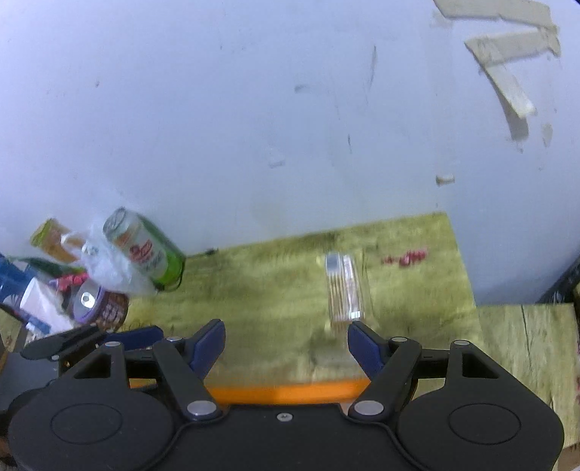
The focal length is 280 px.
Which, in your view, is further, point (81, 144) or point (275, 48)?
point (81, 144)

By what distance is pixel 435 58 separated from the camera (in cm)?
22.0

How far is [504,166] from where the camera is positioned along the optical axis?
30.5 cm

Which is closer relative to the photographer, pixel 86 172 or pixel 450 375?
pixel 450 375

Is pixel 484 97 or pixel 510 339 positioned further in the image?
pixel 510 339

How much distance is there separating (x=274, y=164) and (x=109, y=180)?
25.6 cm

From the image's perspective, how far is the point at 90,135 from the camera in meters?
0.302

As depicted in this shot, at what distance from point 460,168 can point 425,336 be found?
22.1 centimetres

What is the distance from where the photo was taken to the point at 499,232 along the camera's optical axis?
40.9 cm

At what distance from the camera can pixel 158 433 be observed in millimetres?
42

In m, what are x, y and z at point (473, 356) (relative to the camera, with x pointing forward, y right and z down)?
(0.071, 0.059, 0.038)

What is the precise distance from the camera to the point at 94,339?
17.5 cm

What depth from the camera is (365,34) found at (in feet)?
0.701

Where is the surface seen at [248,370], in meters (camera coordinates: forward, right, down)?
(0.339, -0.053, 0.176)

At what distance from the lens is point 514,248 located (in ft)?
1.434

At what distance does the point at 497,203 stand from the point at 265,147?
1.175ft

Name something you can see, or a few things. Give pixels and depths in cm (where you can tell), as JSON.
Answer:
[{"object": "dark tin", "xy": [100, 306], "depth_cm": 41.9}, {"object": "packet", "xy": [345, 287], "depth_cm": 32.0}, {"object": "plastic bag", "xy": [107, 268], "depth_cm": 40.3}, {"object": "bottle", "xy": [5, 279]}]

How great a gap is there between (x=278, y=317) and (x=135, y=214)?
0.274 meters
